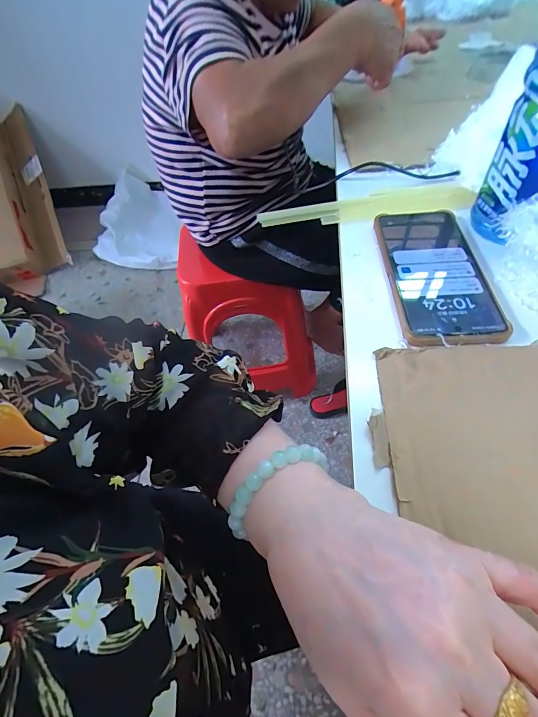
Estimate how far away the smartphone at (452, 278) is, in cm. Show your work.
Edges: (426, 212), (461, 345)
True size parallel to the image plane ≈ 12.4 cm
Size in pixels = √((461 − 426)² + (345 − 212)²) = 138 px
Focal length ≈ 360 px
Depth = focal length × true size ÷ size in pixels = 360 × 12.4 ÷ 138 = 32.3 cm
